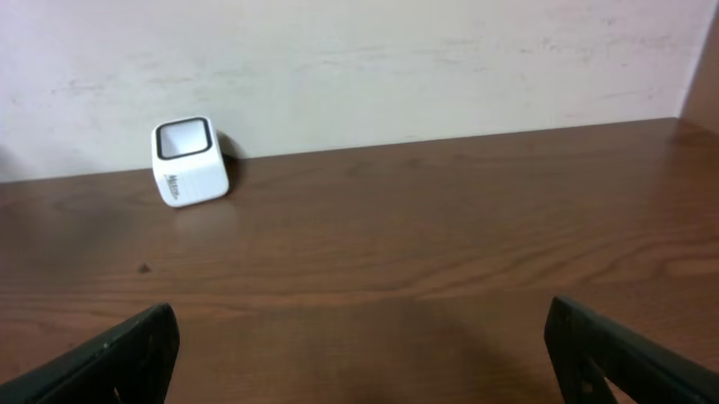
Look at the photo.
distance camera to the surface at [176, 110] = 56.7 centimeters
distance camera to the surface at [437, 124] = 58.8 centimeters
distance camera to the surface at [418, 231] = 39.0 centimeters
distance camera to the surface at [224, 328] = 30.4 centimeters
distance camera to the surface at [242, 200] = 49.1 centimeters
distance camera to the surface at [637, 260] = 32.3 centimeters
